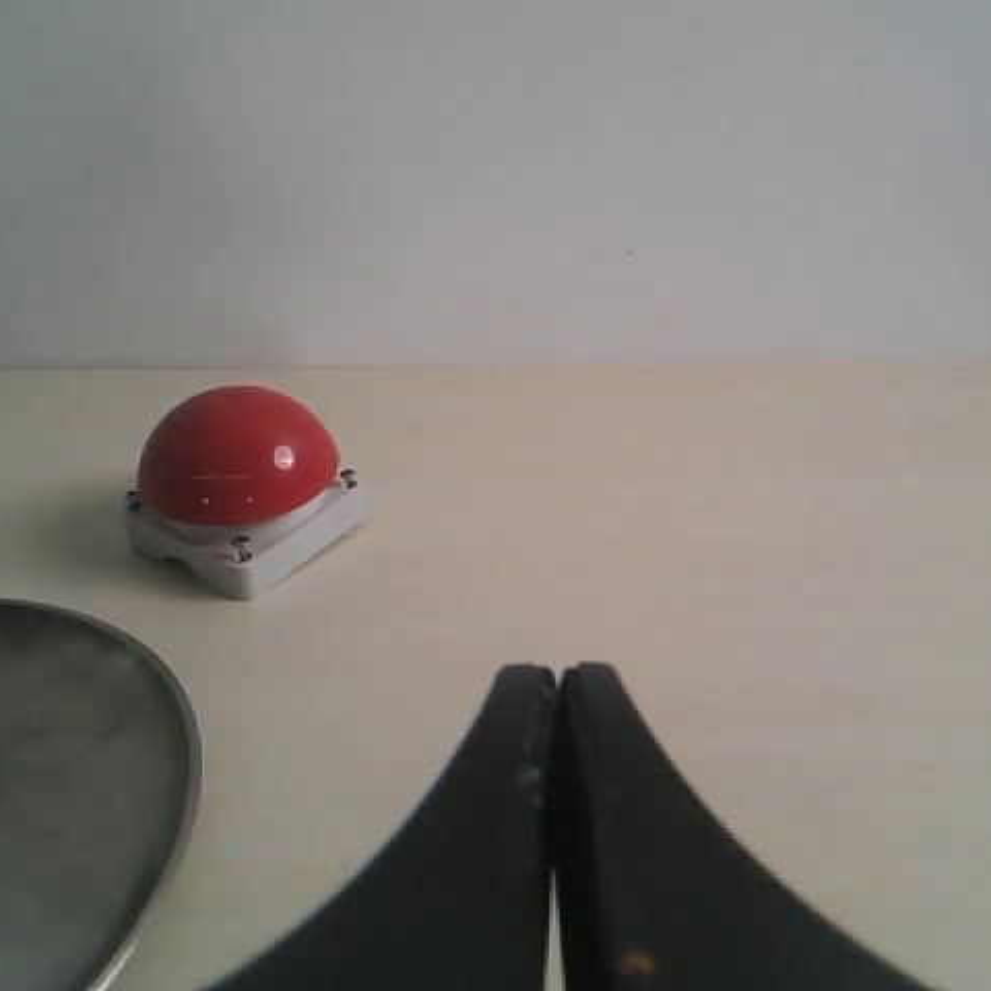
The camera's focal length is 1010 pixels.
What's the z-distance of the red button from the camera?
44.1 centimetres
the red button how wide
8.4 centimetres
